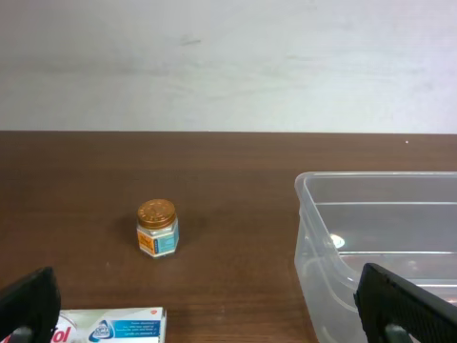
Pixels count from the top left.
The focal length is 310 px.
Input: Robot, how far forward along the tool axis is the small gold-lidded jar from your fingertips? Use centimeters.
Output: roughly 19.2cm
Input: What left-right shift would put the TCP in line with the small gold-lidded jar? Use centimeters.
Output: left by 5.5cm
